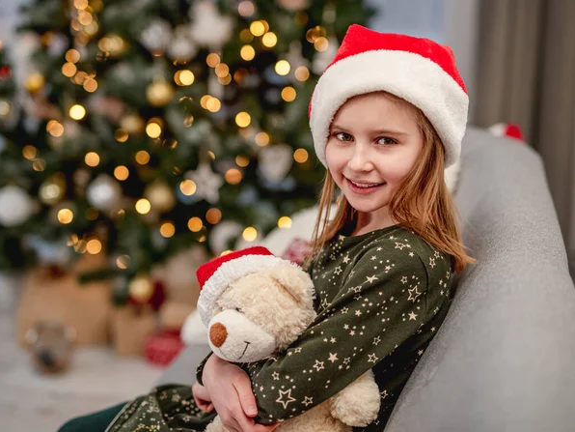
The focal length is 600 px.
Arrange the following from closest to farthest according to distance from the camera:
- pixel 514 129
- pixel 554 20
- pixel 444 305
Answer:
pixel 444 305 → pixel 514 129 → pixel 554 20

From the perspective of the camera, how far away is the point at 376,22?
120 inches

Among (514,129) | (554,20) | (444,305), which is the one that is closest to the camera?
(444,305)

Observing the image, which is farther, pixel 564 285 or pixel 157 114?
pixel 157 114

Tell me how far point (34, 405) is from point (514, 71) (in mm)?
2341

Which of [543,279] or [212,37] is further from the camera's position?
[212,37]

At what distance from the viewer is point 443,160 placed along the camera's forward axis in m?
1.04

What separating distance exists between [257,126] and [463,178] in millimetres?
1161

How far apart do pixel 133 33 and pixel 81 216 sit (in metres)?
0.83

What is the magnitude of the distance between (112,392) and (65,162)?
1042 mm

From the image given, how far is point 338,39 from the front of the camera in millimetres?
2520

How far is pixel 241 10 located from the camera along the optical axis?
252 cm

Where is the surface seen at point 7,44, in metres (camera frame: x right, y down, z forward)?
(-1.30, -0.79, 2.79)

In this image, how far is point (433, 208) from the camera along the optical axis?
104 cm

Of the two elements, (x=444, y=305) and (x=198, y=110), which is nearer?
(x=444, y=305)

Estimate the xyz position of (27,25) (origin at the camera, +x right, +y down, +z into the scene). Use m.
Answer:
(-1.15, -0.84, 2.65)

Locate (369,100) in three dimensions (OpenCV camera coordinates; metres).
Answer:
(0.13, -0.19, 0.99)

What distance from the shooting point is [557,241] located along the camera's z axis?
99 cm

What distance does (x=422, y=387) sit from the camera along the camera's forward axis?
738 millimetres

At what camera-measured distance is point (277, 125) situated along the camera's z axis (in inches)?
98.7

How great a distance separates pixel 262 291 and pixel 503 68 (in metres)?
1.95

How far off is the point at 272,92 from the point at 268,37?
28 cm

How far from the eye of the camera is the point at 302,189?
2.65m
